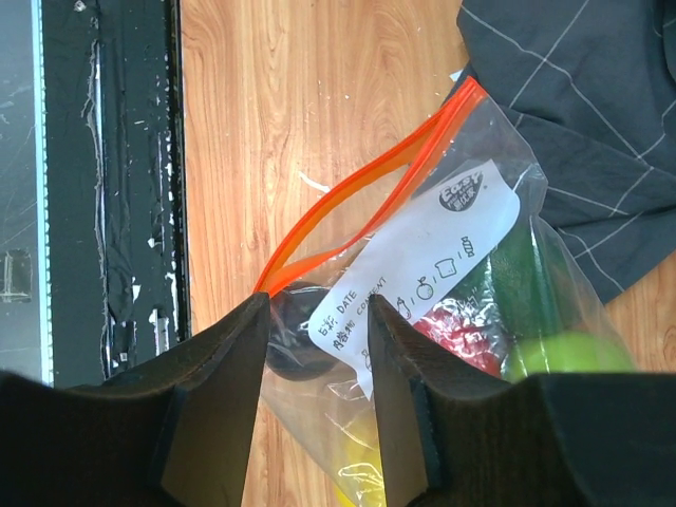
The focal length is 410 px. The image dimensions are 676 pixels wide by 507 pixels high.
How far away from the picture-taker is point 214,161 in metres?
0.34

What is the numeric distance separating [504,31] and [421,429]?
279mm

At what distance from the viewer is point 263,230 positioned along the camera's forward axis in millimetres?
331

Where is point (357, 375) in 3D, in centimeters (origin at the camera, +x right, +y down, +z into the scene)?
(1.2, 6.6, 21.6)

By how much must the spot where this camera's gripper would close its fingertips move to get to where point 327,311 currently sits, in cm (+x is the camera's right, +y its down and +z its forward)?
(0.3, 1.2, 6.5)

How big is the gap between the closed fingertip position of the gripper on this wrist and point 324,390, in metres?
0.09

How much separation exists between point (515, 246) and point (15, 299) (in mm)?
407

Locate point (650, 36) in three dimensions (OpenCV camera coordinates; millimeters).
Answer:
(205, -140, 266)

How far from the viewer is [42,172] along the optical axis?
14.20 inches

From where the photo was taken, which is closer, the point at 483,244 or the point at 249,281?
the point at 483,244

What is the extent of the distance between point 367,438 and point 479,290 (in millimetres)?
96

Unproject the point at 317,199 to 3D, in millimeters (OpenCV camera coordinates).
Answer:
(-14, -41, 326)

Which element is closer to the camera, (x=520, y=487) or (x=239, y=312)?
(x=520, y=487)

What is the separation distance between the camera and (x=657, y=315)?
0.938ft

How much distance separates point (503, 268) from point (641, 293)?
14.7 centimetres

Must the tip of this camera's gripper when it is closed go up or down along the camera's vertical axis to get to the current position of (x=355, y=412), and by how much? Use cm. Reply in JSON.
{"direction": "down", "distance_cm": 6.4}

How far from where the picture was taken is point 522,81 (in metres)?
0.26

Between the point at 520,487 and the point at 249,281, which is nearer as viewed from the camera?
the point at 520,487

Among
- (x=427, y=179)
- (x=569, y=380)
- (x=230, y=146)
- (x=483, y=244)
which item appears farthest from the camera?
(x=230, y=146)

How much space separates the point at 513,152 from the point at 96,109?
1.122 feet

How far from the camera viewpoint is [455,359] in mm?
89

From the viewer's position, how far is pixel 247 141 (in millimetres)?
336

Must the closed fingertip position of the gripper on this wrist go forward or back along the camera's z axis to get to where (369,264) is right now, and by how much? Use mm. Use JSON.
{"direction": "forward", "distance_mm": 69}

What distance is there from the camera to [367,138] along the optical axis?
32.1cm

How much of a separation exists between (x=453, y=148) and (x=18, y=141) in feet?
1.26

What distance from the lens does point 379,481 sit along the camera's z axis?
18.7 centimetres

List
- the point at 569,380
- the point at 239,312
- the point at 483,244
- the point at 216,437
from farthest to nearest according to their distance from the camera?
1. the point at 483,244
2. the point at 239,312
3. the point at 216,437
4. the point at 569,380
